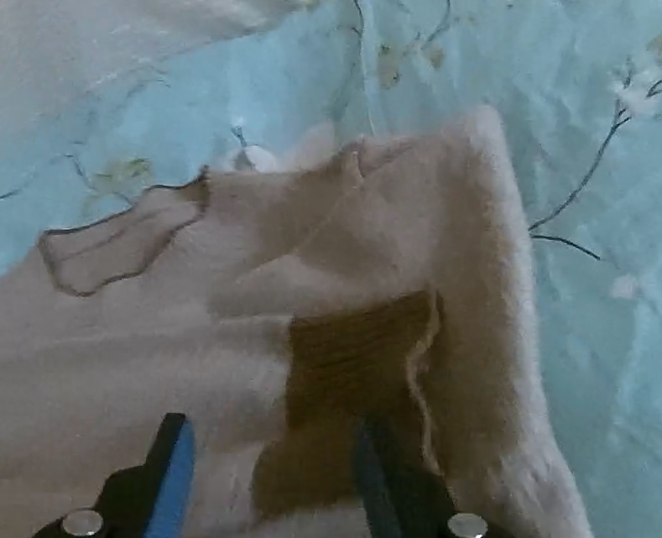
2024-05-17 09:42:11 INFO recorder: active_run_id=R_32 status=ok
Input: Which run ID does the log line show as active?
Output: R_32
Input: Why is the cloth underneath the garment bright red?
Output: It isn't red; the cloth underneath is a light blue-green with a branch pattern.
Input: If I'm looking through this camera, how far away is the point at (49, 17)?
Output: Around 39.9 cm.
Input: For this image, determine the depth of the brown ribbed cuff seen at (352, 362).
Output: Around 17.7 cm.
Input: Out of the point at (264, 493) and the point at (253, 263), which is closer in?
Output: The point at (264, 493).
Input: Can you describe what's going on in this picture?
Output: A pale, soft-looking garment with darker brown parts lies folded on a patterned fabric surface. Two dark gripper jaws reach in from the bottom edge, close to the garment. Another pale piece of material shows in the top left corner.
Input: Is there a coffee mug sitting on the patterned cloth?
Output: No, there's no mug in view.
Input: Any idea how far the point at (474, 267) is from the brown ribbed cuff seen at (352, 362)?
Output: Around 5.3 cm.
